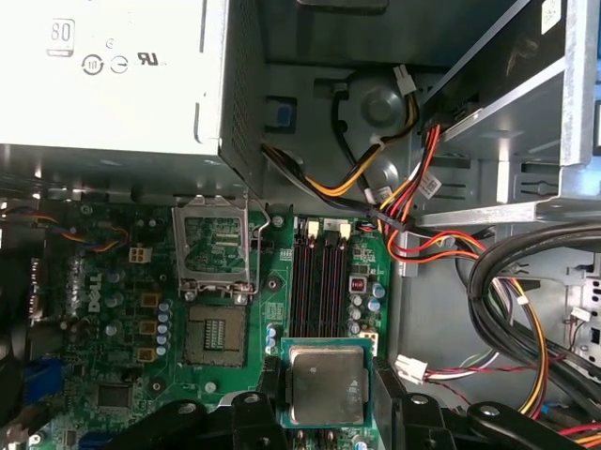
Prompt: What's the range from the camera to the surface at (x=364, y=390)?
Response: Roughly 15.2 centimeters.

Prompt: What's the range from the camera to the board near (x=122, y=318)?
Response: Roughly 25.3 centimeters.

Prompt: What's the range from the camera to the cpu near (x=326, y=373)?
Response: Roughly 15.3 centimeters.

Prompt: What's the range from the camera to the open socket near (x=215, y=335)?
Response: Roughly 25.3 centimeters.

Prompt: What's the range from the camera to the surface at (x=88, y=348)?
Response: Roughly 25.2 centimeters.

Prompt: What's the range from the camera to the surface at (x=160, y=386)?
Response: Roughly 25.3 centimeters.

